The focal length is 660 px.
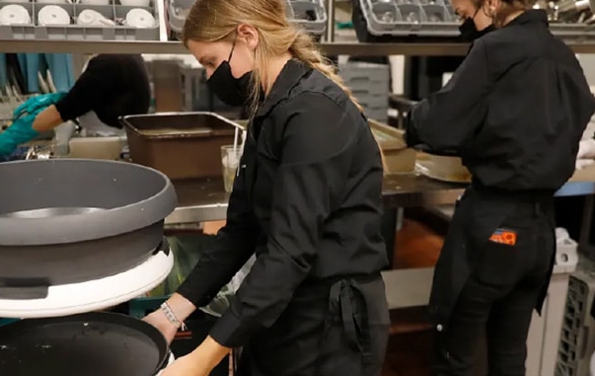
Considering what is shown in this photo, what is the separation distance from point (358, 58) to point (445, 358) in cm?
322

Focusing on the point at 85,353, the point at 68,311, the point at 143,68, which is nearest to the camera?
the point at 68,311

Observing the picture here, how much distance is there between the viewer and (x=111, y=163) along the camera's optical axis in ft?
4.48

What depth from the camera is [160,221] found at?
1.18 meters

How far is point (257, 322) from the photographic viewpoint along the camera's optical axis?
1.19 meters

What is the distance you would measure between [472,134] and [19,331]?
3.78 ft

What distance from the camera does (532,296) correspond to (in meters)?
1.85

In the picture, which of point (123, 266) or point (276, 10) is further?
point (276, 10)

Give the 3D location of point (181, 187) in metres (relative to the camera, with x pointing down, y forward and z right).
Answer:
(0.00, 2.08, -0.36)

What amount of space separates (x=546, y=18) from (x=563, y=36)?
2.39 feet

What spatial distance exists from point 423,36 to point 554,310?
104cm

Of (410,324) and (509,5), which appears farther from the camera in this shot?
(410,324)

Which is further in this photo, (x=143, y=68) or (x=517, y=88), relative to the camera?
(x=143, y=68)

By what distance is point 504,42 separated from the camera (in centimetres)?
165

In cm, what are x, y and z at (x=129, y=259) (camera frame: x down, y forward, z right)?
(12, 112, -28)

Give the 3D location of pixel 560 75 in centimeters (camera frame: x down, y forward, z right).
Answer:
(-29, 168, 68)

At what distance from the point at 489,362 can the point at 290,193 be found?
1.07m

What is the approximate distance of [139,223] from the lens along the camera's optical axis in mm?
1087

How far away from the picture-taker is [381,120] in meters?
3.58

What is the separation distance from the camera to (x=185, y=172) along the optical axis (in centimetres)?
211

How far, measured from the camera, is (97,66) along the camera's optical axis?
100 inches

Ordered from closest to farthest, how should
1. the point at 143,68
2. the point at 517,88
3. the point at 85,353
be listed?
the point at 85,353 → the point at 517,88 → the point at 143,68

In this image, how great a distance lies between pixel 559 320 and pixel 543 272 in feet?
1.69
